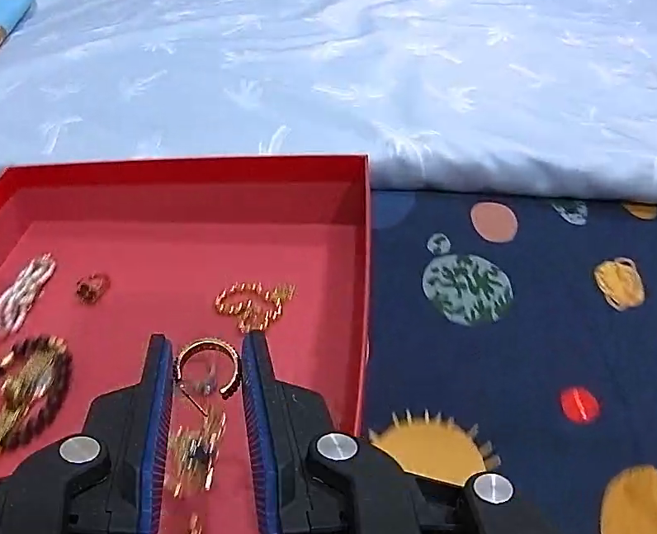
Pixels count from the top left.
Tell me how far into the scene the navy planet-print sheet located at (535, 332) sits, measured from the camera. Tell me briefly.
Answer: It's roughly 9.7 inches from the lens.
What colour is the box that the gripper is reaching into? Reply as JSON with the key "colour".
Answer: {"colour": "red"}
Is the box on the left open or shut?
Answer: The box is open.
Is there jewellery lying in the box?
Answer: Yes, several pieces.
